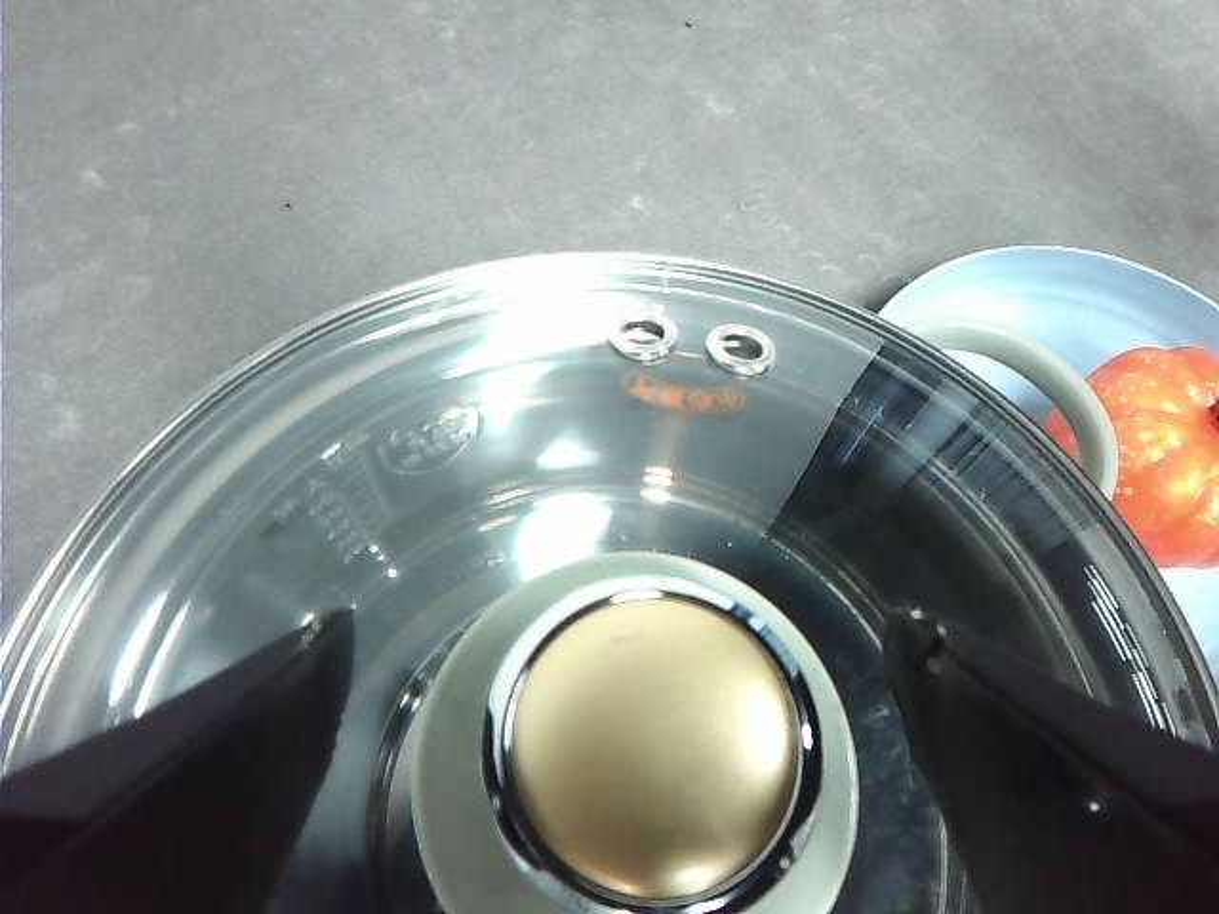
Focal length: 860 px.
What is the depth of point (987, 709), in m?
0.102
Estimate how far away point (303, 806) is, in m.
0.112
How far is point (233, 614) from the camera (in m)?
0.202
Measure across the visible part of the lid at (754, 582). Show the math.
Actual span ≈ 23.2 cm
Edges: (36, 586), (1158, 581)
Span in pixels = √((1158 − 36)² + (586 − 581)²) = 1122 px
